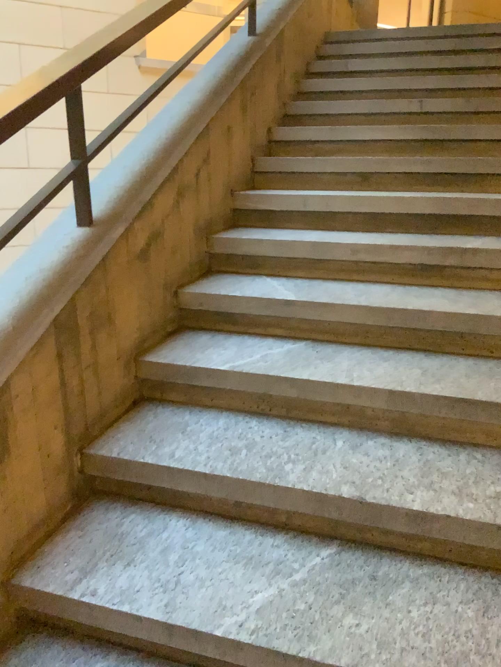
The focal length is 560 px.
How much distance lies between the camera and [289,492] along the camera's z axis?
135 centimetres

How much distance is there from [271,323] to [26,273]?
2.70 feet

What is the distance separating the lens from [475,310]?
1.78 m

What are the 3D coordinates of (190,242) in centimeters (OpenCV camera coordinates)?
(-23, -32, 213)

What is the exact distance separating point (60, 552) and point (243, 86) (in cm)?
212

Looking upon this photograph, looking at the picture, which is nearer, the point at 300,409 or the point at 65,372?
the point at 65,372

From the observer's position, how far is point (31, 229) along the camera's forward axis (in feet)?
5.37

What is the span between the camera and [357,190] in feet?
8.34

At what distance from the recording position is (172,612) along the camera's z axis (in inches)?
45.6

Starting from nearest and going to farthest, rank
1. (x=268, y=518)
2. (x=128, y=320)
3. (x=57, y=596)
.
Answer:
(x=57, y=596) → (x=268, y=518) → (x=128, y=320)

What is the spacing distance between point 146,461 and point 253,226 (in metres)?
1.30

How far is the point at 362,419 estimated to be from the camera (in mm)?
1600

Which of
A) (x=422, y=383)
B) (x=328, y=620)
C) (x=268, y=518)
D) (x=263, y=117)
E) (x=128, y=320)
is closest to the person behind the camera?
(x=328, y=620)

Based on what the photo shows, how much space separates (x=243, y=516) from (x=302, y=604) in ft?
1.01

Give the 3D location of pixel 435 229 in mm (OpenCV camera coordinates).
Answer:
(749, -390, 2242)

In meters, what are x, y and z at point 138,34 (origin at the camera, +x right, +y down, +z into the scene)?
(-0.34, -0.90, 1.72)

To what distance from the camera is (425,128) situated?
295 cm

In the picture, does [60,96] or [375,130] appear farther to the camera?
[375,130]

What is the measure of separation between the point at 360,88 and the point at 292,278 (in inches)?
73.3

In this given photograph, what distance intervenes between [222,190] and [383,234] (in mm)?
726

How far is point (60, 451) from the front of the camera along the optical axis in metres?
1.42

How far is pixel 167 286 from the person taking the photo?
197 cm

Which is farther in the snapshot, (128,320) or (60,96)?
(128,320)
